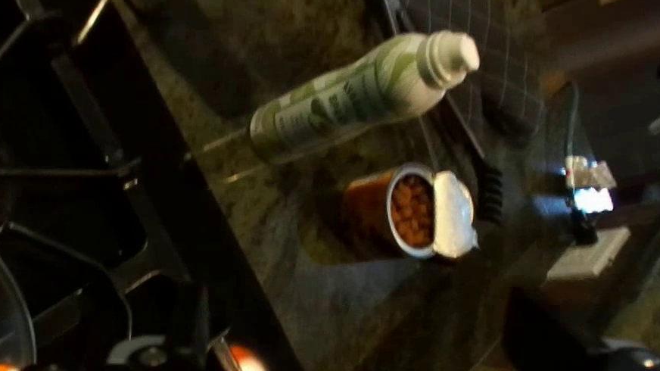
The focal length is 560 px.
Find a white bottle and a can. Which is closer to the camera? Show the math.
White bottle: pixel (391, 86), depth ≈ 35.8 cm
Can: pixel (368, 207), depth ≈ 52.0 cm
Depths: 35.8 < 52.0
Closer to the camera: white bottle
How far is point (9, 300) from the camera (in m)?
0.30
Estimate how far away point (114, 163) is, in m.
0.38
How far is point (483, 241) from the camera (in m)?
0.69
